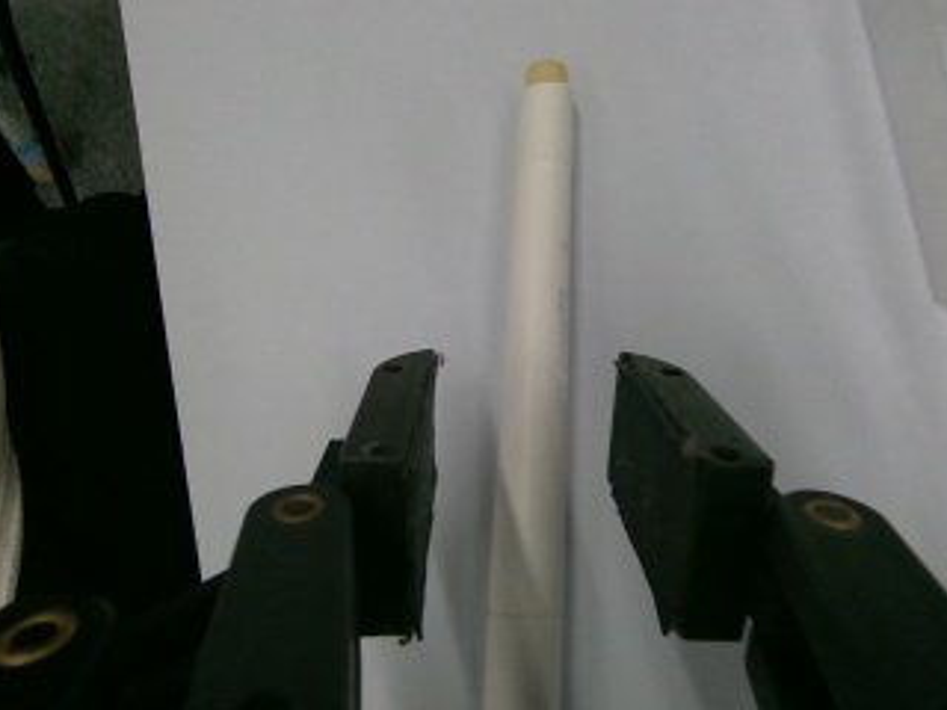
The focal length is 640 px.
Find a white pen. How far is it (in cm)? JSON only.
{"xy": [537, 341], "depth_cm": 12.6}
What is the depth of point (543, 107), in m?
0.143
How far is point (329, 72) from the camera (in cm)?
16.5
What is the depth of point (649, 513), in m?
0.085
